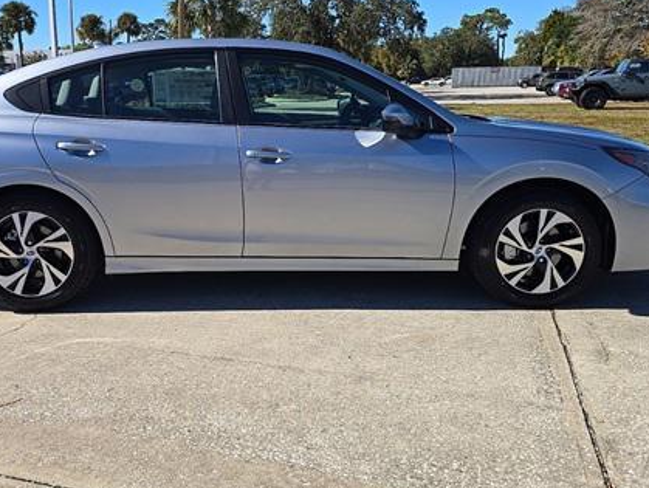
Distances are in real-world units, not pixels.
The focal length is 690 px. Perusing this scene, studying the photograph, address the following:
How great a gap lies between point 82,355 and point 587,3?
257 feet

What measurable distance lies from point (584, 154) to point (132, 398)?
2.94m

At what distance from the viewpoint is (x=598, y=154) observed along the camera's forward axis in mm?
4293

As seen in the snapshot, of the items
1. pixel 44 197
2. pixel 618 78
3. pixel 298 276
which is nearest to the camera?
pixel 44 197

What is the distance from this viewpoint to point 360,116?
164 inches

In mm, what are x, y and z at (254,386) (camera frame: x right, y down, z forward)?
(-335, 674, 3324)

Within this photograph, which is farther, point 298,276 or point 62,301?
point 298,276

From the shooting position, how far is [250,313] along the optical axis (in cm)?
425

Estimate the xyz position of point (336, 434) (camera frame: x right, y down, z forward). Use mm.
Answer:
(46, 786, 2946)

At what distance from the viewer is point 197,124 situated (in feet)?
13.3

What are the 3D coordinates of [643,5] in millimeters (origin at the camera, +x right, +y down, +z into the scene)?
(28598, -21553, 64099)

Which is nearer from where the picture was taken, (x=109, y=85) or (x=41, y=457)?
(x=41, y=457)

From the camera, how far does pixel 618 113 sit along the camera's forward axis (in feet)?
73.9

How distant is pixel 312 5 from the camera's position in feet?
130

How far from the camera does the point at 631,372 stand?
3.60 meters

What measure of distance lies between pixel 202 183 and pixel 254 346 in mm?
998

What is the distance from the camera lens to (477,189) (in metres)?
4.18

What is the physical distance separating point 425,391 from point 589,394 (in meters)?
0.75

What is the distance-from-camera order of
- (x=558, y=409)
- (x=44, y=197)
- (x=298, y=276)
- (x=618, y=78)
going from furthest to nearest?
(x=618, y=78) > (x=298, y=276) > (x=44, y=197) > (x=558, y=409)

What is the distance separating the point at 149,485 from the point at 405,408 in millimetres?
1186

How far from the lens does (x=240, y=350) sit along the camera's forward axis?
3.71 meters

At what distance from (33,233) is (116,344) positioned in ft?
3.02
